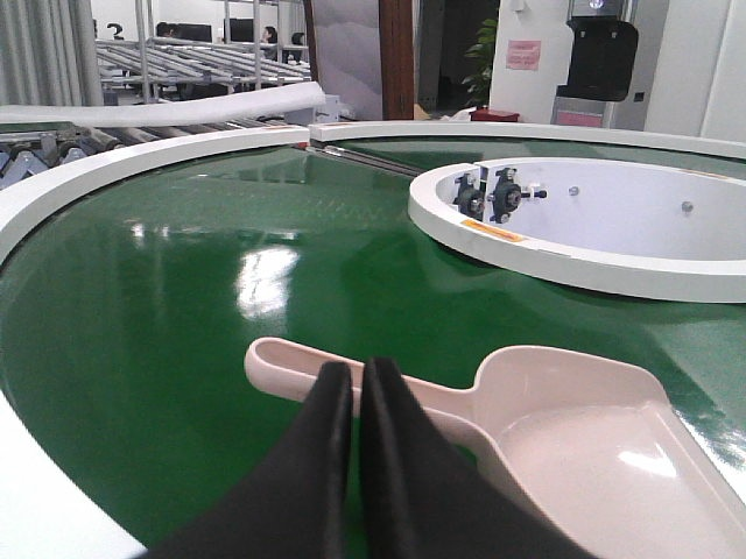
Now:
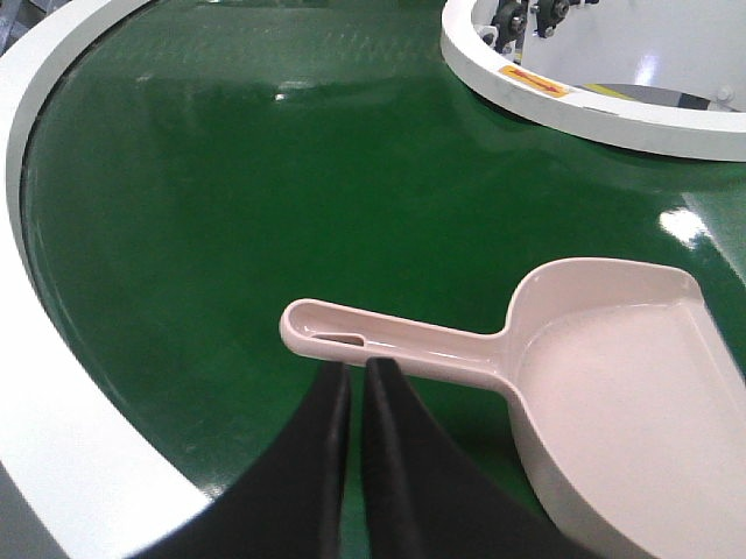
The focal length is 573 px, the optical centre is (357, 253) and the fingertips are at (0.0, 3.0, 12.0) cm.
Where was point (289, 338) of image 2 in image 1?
[253, 365]
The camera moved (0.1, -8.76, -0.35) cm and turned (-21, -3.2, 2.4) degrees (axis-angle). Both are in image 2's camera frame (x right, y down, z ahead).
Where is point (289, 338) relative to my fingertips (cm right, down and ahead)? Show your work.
Match in image 1: (253, 365)
Lens distortion: small
Corrected for the turn = (253, 365) rotated by (21, 3.2, -2.4) degrees = (287, 156)
Shift in y = 156 - 338 = -182 px
Pixels from centre = 156 - 253 = -97 px
Depth = (focal length · move down - pixels from centre · move ahead) / shift = (573 · (-8.76) - (-97) · (-0.35)) / (-182) = (-5019.48 - 33.95) / (-182) = -5053.43 / (-182) = 27.8 cm
Right of the camera = (x - centre x) · depth / focal length = (289 - 357) · 27.8 / 573 = -3.3 cm
Down from the camera = (y - centre y) · depth / focal length = (338 - 253) · 27.8 / 573 = 4.1 cm
Offset = (right, down, depth) - fingertips = (-3.3, 4.1, 27.8) - (0.0, 3.0, 12.0) = (-3.3, 1.1, 15.8) cm
Between the fingers? no
